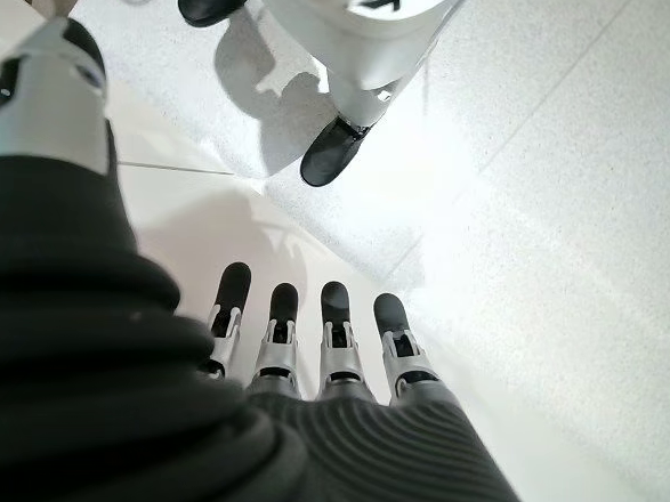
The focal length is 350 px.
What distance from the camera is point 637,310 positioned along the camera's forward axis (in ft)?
2.086

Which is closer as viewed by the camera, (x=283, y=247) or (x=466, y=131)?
(x=283, y=247)

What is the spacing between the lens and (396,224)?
0.597m

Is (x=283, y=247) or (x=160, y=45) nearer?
(x=283, y=247)

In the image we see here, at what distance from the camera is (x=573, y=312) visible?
632 mm

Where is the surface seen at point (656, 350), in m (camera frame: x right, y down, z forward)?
(0.498, 0.152, 0.644)

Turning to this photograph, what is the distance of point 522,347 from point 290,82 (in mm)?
562

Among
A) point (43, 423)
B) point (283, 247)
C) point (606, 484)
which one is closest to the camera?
point (43, 423)

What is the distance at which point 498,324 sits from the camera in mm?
628

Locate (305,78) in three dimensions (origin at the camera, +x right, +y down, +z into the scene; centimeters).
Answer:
(-4.7, -27.5, 55.3)

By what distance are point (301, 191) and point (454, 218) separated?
25.0 centimetres

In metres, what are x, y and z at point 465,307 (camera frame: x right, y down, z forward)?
(0.207, 0.089, 0.621)

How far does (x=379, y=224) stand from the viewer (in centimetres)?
59.6

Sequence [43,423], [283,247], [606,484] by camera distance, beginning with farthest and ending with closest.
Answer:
[606,484], [283,247], [43,423]

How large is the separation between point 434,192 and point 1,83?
583 mm

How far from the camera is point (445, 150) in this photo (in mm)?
581

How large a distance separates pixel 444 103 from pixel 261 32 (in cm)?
30.6

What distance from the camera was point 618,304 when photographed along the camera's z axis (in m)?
0.633

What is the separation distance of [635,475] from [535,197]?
0.460 m

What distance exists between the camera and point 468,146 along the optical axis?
0.581m

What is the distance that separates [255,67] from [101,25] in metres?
0.251

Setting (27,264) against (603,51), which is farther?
(603,51)

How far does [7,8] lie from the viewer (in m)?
0.328
